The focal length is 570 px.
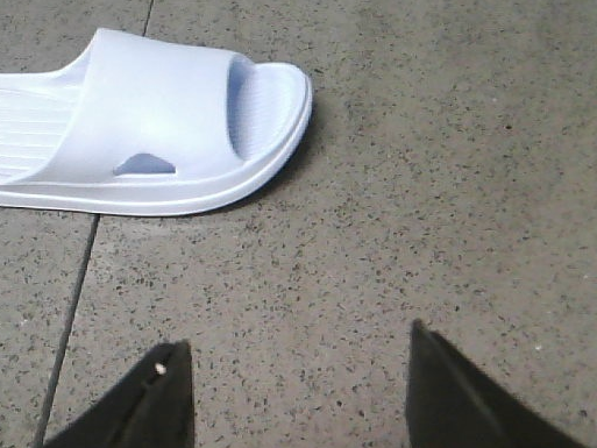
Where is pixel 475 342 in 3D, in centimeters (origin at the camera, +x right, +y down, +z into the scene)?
(8.2, 5.5, 26.8)

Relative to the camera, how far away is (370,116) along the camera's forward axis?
358 mm

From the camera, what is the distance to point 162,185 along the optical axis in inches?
11.82

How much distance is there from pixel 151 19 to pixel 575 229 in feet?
1.045

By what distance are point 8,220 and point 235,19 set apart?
21.6cm

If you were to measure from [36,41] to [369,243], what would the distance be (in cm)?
28.6

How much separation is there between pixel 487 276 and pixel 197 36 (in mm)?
261

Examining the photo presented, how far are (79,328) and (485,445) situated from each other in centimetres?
23.7

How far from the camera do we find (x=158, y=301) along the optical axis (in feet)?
0.926

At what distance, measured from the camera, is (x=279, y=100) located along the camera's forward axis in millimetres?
327

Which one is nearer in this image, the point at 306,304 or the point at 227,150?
the point at 306,304

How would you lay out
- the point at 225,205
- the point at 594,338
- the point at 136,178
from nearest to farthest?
1. the point at 594,338
2. the point at 136,178
3. the point at 225,205

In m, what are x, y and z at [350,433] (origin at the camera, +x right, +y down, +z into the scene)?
(0.022, 0.089, 0.244)

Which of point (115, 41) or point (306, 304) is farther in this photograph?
point (115, 41)

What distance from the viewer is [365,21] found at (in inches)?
16.42

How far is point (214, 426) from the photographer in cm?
24.6

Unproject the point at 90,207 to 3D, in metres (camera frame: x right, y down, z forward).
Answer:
(-0.113, -0.009, 0.310)

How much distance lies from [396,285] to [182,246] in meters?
0.113

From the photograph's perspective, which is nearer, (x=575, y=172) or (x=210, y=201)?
(x=210, y=201)

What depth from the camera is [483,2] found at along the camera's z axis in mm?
427

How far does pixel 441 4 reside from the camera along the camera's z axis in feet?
1.404

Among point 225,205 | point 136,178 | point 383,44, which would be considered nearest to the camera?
point 136,178

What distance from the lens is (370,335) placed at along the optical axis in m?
0.270
